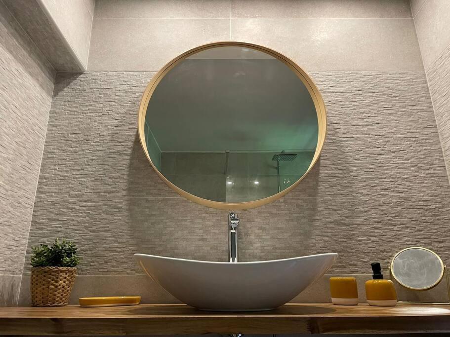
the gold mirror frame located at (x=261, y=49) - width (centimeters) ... 58.5
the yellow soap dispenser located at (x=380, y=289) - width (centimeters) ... 8.4
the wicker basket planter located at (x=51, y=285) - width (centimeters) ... 13.3
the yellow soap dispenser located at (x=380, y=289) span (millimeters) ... 130
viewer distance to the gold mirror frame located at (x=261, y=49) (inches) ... 74.3
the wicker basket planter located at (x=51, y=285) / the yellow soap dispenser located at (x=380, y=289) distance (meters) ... 0.960
